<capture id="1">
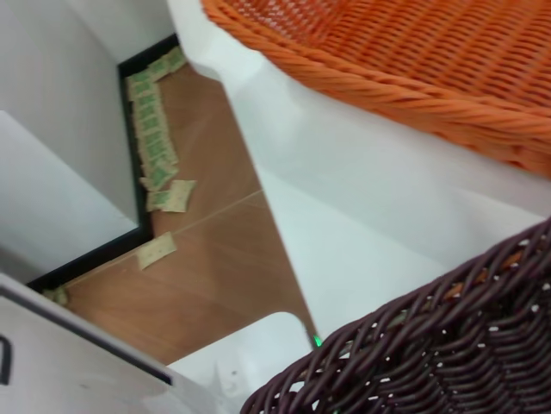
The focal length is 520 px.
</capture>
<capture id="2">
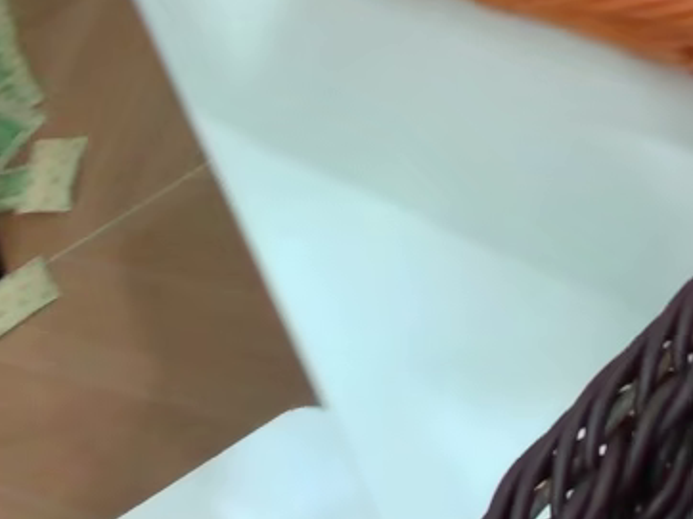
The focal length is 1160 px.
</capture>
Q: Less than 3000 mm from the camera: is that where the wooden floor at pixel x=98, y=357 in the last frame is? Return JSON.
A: {"value": true}
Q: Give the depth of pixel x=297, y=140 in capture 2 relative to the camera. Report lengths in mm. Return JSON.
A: {"value_mm": 369}
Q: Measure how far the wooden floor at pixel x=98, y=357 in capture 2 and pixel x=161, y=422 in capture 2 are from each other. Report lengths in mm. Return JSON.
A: {"value_mm": 129}
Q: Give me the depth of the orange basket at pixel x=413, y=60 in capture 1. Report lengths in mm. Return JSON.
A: {"value_mm": 360}
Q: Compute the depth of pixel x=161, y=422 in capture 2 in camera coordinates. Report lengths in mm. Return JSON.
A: {"value_mm": 1265}
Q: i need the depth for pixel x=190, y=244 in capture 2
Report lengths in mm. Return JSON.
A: {"value_mm": 1359}
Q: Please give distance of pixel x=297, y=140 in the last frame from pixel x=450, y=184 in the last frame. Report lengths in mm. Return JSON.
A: {"value_mm": 57}
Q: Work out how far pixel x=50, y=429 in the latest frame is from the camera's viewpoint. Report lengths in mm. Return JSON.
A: {"value_mm": 1318}
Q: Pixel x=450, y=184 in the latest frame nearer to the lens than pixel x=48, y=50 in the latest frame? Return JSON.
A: {"value": true}
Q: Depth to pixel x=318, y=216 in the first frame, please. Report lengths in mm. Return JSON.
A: {"value_mm": 332}
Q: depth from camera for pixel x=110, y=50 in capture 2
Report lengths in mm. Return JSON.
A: {"value_mm": 1565}
